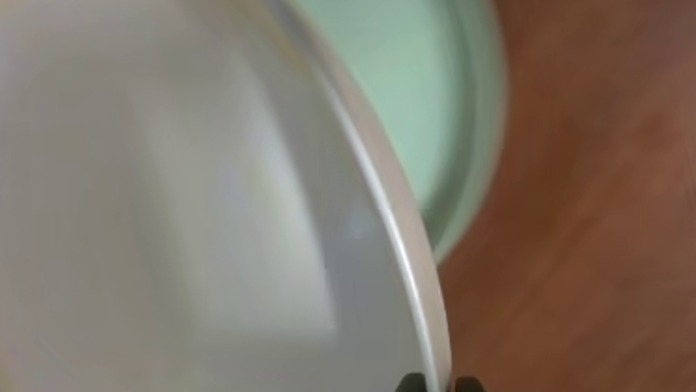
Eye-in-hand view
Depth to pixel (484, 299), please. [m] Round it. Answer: Approximately 0.24 metres
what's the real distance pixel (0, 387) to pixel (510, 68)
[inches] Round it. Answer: Approximately 7 inches
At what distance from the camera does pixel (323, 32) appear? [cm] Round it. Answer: Approximately 24 centimetres
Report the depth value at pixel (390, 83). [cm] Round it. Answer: Approximately 23 centimetres
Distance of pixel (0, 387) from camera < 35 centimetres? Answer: Yes
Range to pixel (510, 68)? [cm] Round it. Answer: Approximately 22 centimetres
